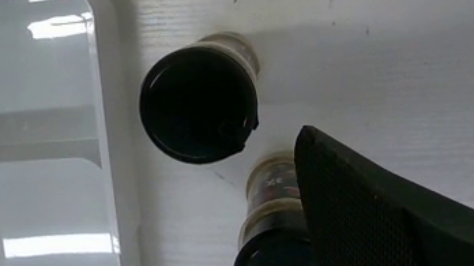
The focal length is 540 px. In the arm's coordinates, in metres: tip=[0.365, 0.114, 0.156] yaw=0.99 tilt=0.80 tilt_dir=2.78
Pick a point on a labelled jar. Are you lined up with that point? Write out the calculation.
Labelled jar: pixel (199, 101)
Where the gripper would land, going straight down: (167, 112)
Gap right in the image ≈ 0.010 m
Gap up in the image ≈ 0.004 m
Image right, in the arm's axes = (cos(yaw), sin(yaw)) = (cos(0.99), sin(0.99)) = (0.549, 0.836)
Image up, in the arm's axes = (-sin(yaw), cos(yaw)) = (-0.836, 0.549)
Move = gap right × image right + gap up × image up = 0.010 × (0.549, 0.836) + 0.004 × (-0.836, 0.549) = (0.002, 0.011) m
Goal = tip + move = (0.365, 0.114) + (0.002, 0.011) = (0.367, 0.125) m
Distance to move = √(0.002² + 0.011²) = 0.011 m
Lined up (within 0.02 m)? 0.011 < 0.02, so yes
